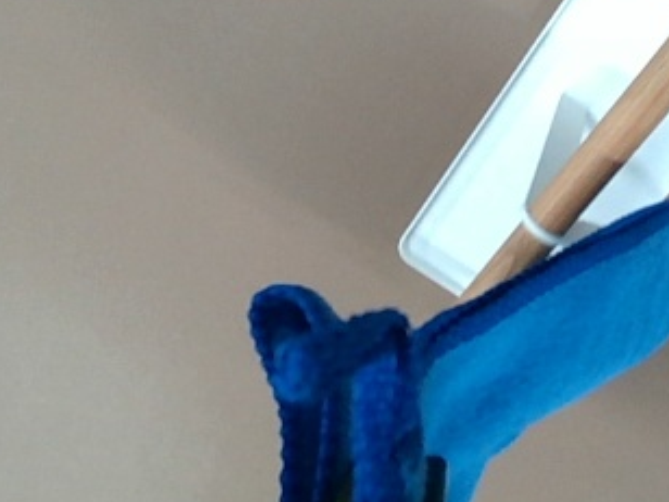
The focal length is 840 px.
(1) What's the 3D distance the point at (422,405) to the point at (444,181)? Round it. Reply in plain English.
Solution: 25 centimeters
(2) depth from camera for the point at (539,370)
Round it. Reply in plain English.
Solution: Somewhere near 20 centimeters.
(3) Checking: how far is the point at (444,181) from my camera right now? Round it. Reply in plain English.
Solution: Approximately 42 centimeters.
